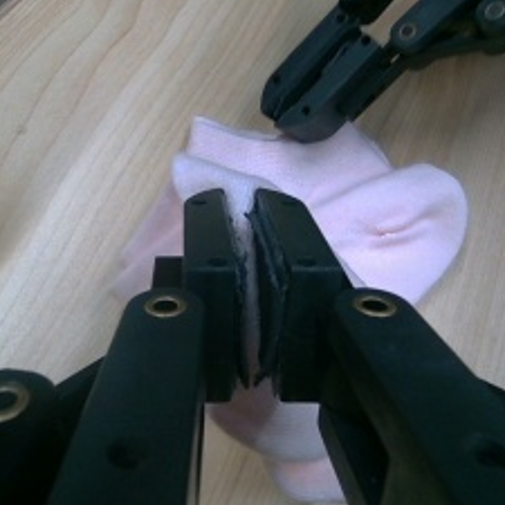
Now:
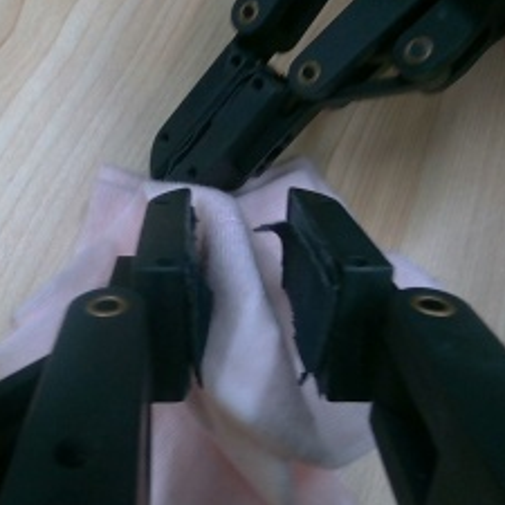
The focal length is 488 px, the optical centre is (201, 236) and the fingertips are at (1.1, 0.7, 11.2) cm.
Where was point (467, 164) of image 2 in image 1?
[488, 143]
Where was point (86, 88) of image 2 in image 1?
[191, 68]
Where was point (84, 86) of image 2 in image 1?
[190, 67]
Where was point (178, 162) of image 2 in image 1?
[293, 103]
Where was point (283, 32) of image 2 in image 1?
[372, 5]
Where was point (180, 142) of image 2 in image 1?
[291, 84]
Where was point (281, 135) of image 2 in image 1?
[378, 85]
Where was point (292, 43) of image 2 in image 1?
[374, 17]
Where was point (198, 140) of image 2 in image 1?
[313, 82]
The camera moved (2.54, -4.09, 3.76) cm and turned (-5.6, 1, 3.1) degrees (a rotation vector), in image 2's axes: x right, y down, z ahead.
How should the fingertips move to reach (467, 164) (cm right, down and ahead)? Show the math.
In image 1: (488, 143)
Lens distortion: small
Without the rotation = (488, 143) rotated by (5.6, -1, -3.1) degrees = (477, 78)
Disparity in y = 78 - 164 = -86 px
Pixels from centre = 78 - 236 = -158 px
Depth = (focal length * move down - pixels from centre * move ahead) / disparity = (488 * (-4.09) - (-158) * 3.76) / (-86) = (-1995.92 - (-594.08)) / (-86) = -1401.84 / (-86) = 16.3 cm
Right of the camera = (x - centre x) * depth / focal length = (467 - 201) * 16.3 / 488 = 8.9 cm
Down from the camera = (y - centre y) * depth / focal length = (164 - 236) * 16.3 / 488 = -2.4 cm
From the fingertips = (right, down, depth) - fingertips = (8.9, -2.4, 16.3) - (1.1, 0.7, 11.2) = (7.8, -3.1, 5.1) cm
Would the fingertips close on that exact spot? no
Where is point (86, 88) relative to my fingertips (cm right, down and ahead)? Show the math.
In image 1: (191, 68)
Lens distortion: small
Without the rotation = (191, 68) rotated by (5.6, -1, -3.1) degrees = (171, 14)
Disparity in x = 171 - 86 = 85 px
Pixels from centre = 171 - 201 = -30 px
Depth = (focal length * move right - pixels from centre * move ahead) / disparity = (488 * 2.54 - (-30) * 3.76) / 85 = (1239.52 - (-112.8)) / 85 = 1352.32 / 85 = 15.9 cm
Right of the camera = (x - centre x) * depth / focal length = (86 - 201) * 15.9 / 488 = -3.7 cm
Down from the camera = (y - centre y) * depth / focal length = (88 - 236) * 15.9 / 488 = -4.8 cm
From the fingertips = (right, down, depth) - fingertips = (-3.7, -4.8, 15.9) - (1.1, 0.7, 11.2) = (-4.8, -5.5, 4.7) cm
Would the fingertips close on that exact spot? no
